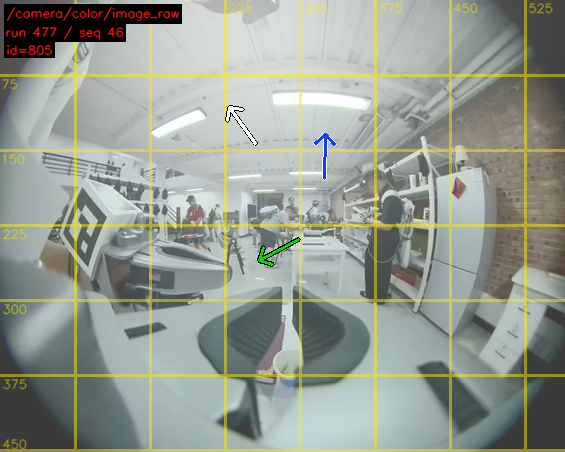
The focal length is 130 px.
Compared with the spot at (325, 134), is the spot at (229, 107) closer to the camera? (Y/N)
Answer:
Y.
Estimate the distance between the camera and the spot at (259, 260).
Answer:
About 3.08m.
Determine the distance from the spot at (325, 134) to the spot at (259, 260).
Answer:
About 3.24m.
